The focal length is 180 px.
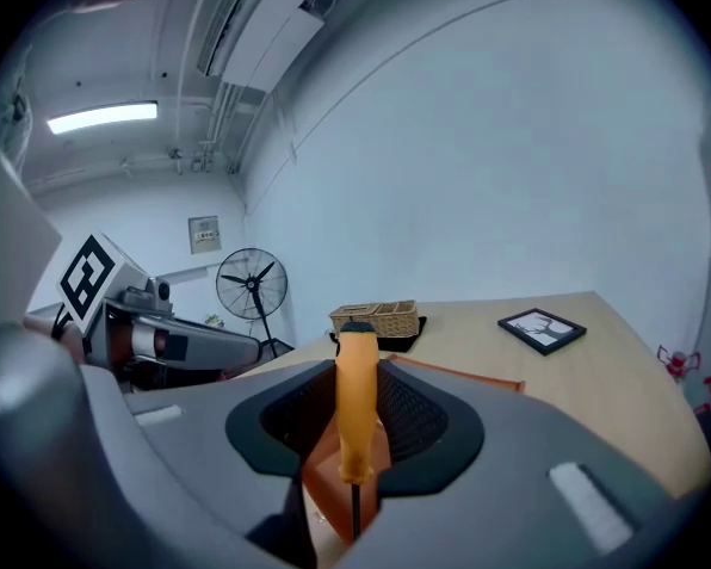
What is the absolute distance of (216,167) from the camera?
216.3cm

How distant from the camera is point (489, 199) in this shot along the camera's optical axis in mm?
541

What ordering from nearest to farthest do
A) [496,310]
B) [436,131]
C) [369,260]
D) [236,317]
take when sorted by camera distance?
1. [496,310]
2. [436,131]
3. [369,260]
4. [236,317]

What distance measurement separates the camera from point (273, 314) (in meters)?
2.488

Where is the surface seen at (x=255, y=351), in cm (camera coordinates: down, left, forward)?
(5.5, 8.0, 13.2)

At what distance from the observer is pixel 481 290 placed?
653 mm

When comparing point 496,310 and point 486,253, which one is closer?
point 496,310

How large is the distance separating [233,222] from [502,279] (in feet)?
10.775

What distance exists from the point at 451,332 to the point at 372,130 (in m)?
1.041

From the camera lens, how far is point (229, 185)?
2376mm

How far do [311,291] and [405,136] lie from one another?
1.343 metres

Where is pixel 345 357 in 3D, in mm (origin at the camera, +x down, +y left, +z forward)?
(42, 6, 100)

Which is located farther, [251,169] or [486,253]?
[251,169]

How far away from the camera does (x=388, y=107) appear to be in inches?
26.85

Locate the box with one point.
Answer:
(500,383)

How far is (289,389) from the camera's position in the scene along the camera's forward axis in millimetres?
67

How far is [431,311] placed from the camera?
0.712 meters

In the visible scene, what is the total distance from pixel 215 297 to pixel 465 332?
2.948 metres
